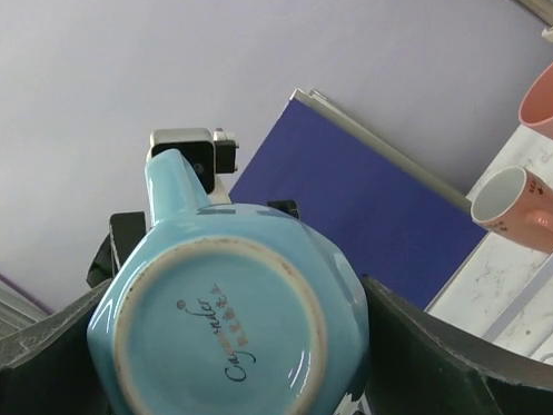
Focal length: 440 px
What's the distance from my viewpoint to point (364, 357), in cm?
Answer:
10.2 centimetres.
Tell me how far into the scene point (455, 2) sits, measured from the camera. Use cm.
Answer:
68.5 centimetres.
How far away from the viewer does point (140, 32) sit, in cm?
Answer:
69.2 centimetres.
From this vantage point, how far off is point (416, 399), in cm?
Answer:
9.0 centimetres.
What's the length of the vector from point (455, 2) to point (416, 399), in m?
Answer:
0.730 metres.
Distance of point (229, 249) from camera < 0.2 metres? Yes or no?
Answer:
Yes.
